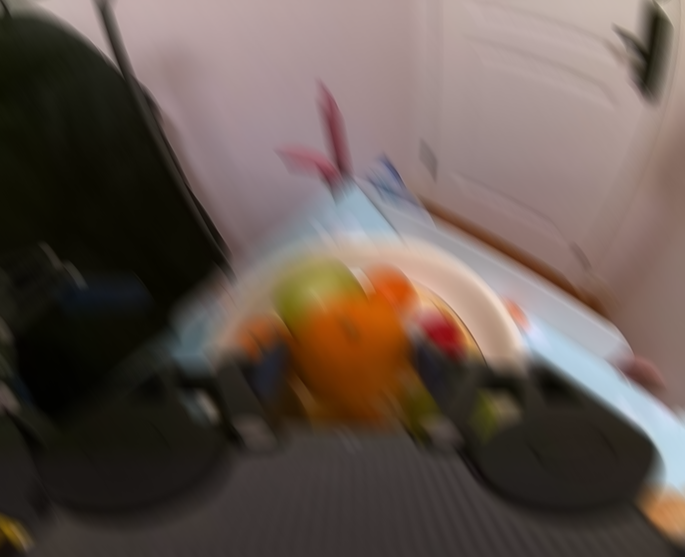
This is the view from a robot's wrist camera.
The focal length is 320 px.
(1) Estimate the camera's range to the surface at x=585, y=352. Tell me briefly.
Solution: About 18.9 centimeters from the camera.
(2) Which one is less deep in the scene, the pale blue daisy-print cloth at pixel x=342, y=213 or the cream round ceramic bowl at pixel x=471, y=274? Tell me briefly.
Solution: The cream round ceramic bowl, by the look of it.
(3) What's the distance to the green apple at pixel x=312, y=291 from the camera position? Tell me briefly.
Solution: I'd estimate 19.1 centimeters.
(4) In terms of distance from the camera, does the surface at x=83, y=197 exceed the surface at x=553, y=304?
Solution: Yes
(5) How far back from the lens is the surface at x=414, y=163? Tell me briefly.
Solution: It's roughly 130.0 centimeters from the lens.
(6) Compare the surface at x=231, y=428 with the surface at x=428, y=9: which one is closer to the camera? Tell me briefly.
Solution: the surface at x=231, y=428
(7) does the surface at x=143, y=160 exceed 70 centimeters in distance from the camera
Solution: No
